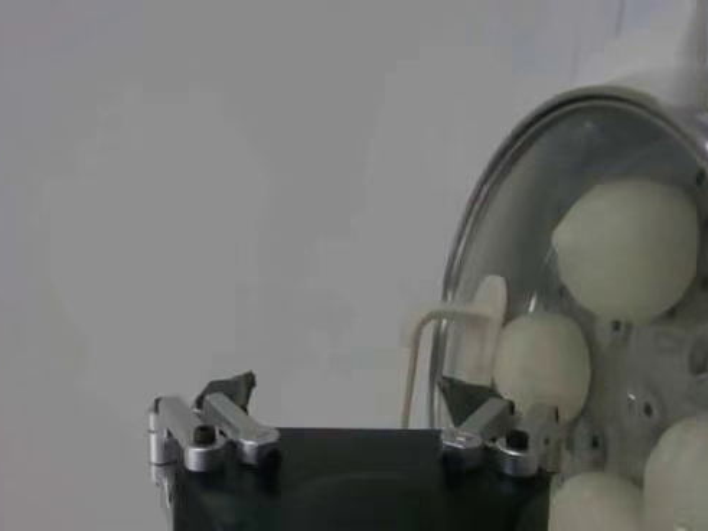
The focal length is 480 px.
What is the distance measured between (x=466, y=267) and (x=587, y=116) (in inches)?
5.73

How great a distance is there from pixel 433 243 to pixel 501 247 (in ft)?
0.645

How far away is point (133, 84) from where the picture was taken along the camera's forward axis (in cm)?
47.6

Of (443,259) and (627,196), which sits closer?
(627,196)

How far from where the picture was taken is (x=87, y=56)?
467mm

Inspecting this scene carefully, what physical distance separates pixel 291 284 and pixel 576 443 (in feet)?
1.044

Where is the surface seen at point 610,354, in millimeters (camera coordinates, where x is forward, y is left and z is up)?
(287, -152, -53)

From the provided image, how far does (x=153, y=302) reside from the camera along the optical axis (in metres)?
0.507

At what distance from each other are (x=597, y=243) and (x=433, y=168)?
0.953 ft

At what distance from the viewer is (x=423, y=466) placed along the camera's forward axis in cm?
14.8

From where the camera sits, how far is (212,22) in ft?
1.570

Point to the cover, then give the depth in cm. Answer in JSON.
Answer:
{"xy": [501, 204], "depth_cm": 32.2}

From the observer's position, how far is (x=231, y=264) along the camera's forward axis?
512 mm

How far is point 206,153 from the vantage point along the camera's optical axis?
0.493m

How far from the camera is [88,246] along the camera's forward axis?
0.492 m

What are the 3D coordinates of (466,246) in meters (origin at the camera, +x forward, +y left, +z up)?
(0.349, -0.081, 0.014)

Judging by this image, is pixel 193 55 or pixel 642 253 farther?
pixel 193 55

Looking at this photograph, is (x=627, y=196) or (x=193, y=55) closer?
(x=627, y=196)
